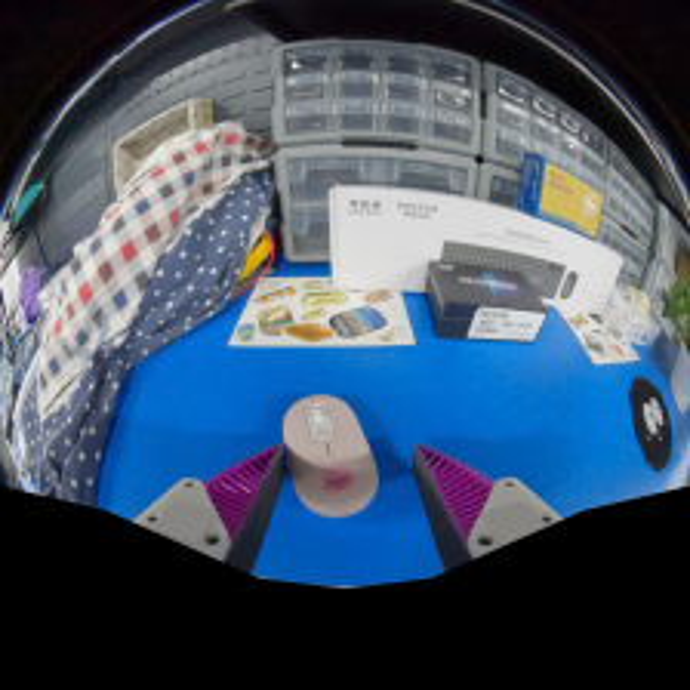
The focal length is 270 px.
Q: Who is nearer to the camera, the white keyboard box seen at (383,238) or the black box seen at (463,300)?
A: The black box, I think.
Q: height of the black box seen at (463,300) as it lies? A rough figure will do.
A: It's 54 mm tall.
